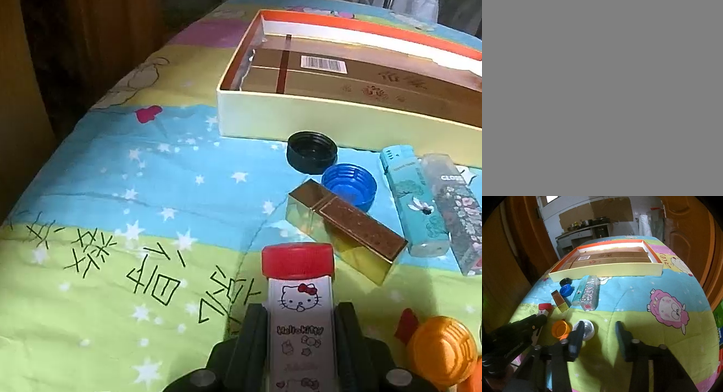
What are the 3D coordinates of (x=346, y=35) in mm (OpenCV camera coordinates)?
(118, -196, 360)

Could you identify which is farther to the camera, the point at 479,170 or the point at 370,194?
the point at 479,170

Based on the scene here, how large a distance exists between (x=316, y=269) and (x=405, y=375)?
59 mm

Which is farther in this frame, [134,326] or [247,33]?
[247,33]

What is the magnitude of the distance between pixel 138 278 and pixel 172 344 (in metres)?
0.04

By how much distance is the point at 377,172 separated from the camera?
0.20m

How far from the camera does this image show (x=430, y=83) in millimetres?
283

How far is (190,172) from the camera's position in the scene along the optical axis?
0.641ft

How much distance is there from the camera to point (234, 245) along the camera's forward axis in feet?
0.52

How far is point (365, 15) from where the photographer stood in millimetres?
510

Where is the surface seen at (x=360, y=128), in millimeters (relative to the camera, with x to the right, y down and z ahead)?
(74, -44, 201)

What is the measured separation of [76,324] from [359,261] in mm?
131

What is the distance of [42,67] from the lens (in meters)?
0.21

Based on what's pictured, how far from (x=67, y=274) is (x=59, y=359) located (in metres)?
0.04

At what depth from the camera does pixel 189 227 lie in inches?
6.54

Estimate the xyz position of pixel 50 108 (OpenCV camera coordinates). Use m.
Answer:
(-0.152, -0.070, 0.229)

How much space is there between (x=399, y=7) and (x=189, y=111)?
157.0 centimetres

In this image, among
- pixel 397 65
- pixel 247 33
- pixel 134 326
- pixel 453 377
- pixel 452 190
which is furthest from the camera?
pixel 397 65

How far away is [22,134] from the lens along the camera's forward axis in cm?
20.0

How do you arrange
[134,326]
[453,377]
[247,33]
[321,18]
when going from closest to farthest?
[453,377], [134,326], [247,33], [321,18]

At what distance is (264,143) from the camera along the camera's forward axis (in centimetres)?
21.5

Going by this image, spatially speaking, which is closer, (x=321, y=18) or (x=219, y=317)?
(x=219, y=317)

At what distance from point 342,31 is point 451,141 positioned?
23.2cm
